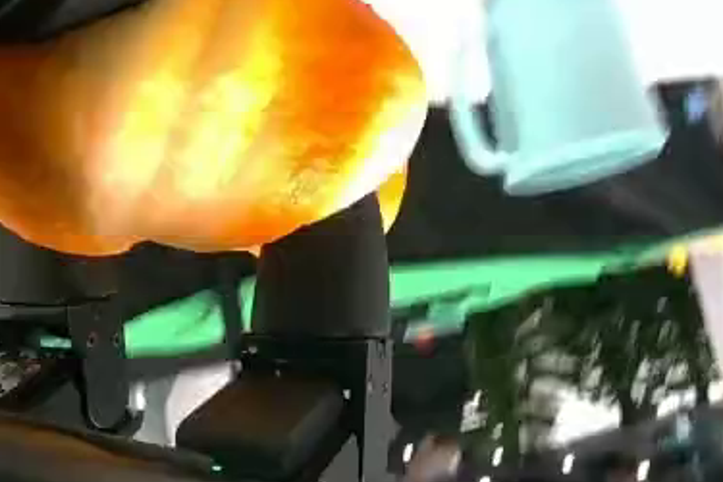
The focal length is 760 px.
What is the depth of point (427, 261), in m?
0.845
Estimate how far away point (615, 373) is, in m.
3.948
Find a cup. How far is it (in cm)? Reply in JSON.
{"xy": [573, 112], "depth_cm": 34.6}
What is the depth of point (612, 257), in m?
0.974
